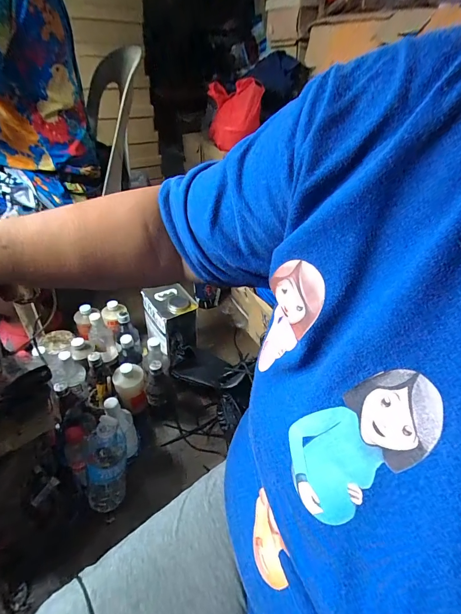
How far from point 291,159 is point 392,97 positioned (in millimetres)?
60

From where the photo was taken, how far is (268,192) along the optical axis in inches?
8.88

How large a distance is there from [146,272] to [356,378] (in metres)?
0.23

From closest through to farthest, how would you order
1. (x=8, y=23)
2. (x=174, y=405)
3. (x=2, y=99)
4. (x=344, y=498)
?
1. (x=344, y=498)
2. (x=8, y=23)
3. (x=2, y=99)
4. (x=174, y=405)

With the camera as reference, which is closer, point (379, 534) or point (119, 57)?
point (379, 534)

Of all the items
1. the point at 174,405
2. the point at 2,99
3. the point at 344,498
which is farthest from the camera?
the point at 174,405

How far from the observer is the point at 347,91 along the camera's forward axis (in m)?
0.18

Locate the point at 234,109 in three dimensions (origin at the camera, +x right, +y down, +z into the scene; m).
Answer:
(0.013, -0.582, 0.997)

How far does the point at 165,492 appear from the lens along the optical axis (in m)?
0.76

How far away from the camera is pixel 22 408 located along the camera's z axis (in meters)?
0.52

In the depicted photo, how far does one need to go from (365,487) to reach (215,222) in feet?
0.66

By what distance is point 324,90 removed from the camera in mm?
194

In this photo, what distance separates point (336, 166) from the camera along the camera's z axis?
181mm

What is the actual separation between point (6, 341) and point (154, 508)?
0.66 m

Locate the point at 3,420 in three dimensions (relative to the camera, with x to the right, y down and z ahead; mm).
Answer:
(-339, 170, 505)

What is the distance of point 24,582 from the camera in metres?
0.61

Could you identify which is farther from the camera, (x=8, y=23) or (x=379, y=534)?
(x=8, y=23)

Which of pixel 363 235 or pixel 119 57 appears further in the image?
pixel 119 57

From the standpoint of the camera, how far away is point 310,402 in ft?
0.62

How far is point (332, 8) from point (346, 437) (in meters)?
1.25

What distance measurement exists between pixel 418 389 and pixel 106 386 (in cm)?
75.9

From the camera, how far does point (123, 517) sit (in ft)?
2.35

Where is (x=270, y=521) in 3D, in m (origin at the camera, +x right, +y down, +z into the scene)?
(0.027, 0.142, 0.223)
